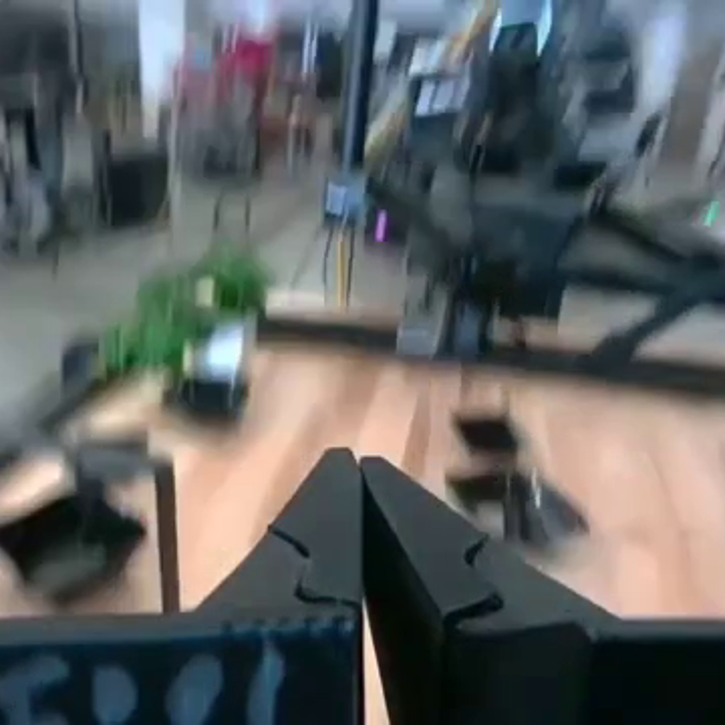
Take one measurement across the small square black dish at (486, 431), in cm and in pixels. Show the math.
Real size ≈ 4.4 cm
Edge pixels: (460, 436), (516, 436)
Apparent size = 516 − 460 = 56 px
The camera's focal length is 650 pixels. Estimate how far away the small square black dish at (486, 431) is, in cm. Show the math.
Distance = focal length × real size / apparent size = 650 × 4.4 / 56 = 51.1 cm
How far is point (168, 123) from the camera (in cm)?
351.9
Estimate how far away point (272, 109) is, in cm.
349.9
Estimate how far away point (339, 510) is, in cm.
8.2
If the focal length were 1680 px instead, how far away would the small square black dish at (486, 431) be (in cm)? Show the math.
Distance = focal length × real size / apparent size = 1680 × 4.4 / 56 = 132.0 cm
